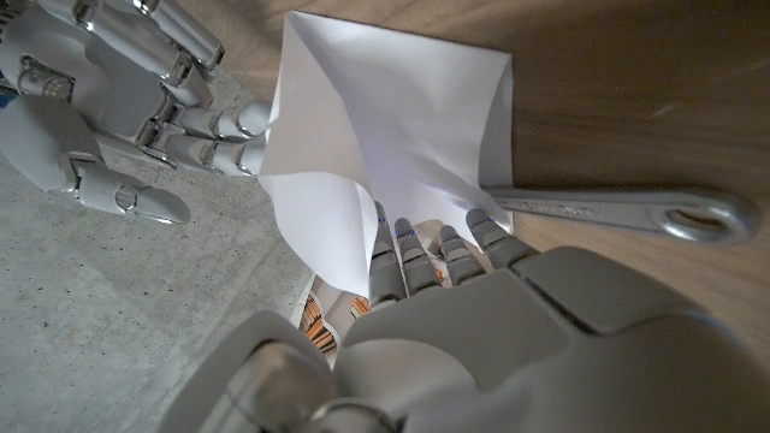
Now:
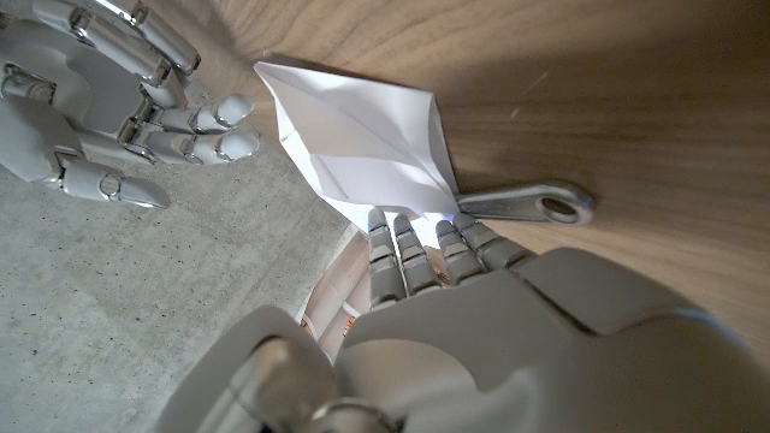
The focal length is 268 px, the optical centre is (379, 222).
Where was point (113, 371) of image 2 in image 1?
[125, 342]
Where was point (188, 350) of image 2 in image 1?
[196, 323]
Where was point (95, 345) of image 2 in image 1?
[105, 318]
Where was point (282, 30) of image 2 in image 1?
out of view
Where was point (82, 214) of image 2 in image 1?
hidden
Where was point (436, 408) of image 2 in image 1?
moved
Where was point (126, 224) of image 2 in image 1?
hidden
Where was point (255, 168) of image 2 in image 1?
hidden
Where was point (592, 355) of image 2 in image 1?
on the gripper
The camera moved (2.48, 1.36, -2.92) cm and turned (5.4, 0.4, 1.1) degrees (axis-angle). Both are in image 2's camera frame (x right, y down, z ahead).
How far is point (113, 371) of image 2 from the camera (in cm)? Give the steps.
In image 1: (125, 342)
Lens distortion: small, but non-square pixels can throw off triangulation
Depth ~ 74.7 cm
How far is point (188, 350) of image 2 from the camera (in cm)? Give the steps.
In image 1: (196, 323)
Lens distortion: small, but non-square pixels can throw off triangulation
Depth ~ 84.6 cm
